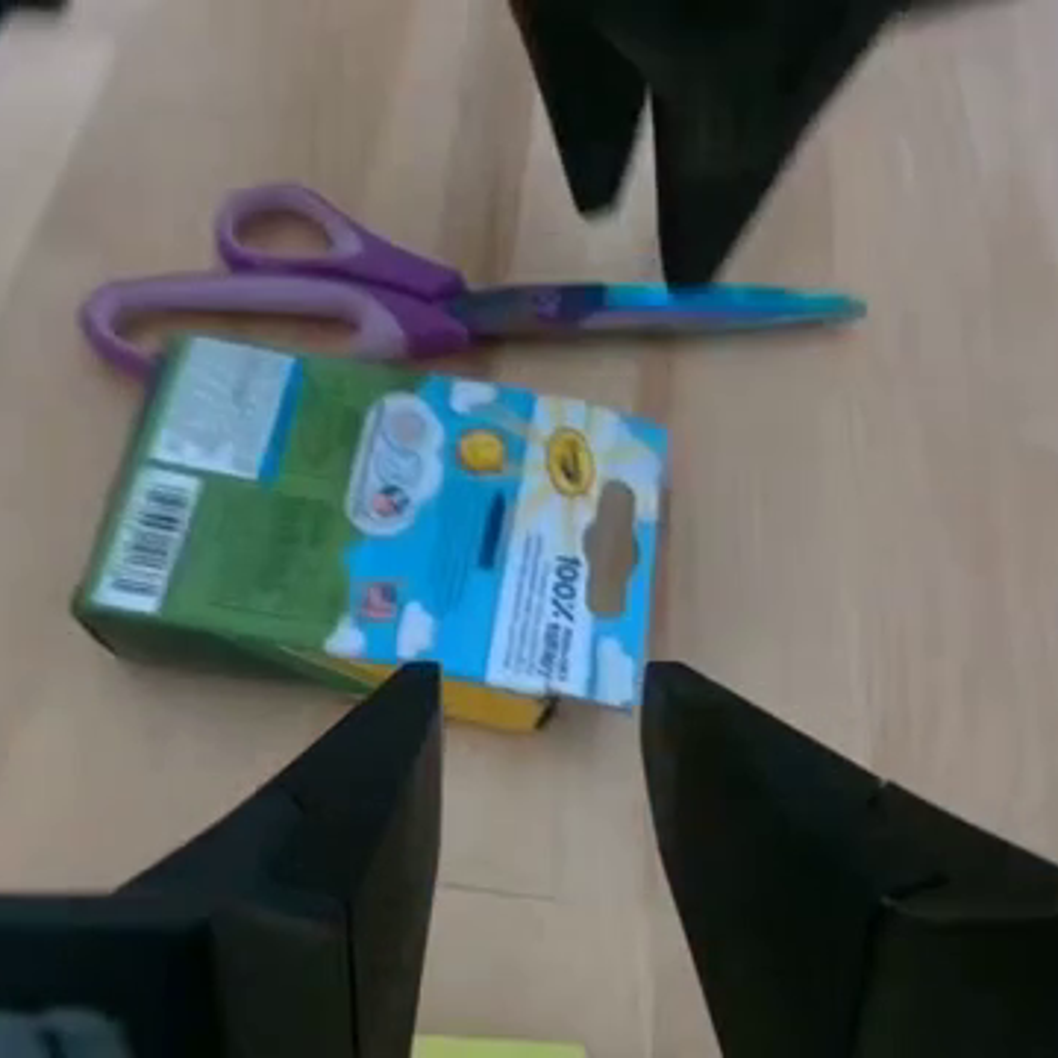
Q1. Measure longest side of the box at (374, 515).
A1. About 4.5 in.

Q2. How wide is the box at (374, 515) from the gripper's point of view?
A2. About 2.9 in.

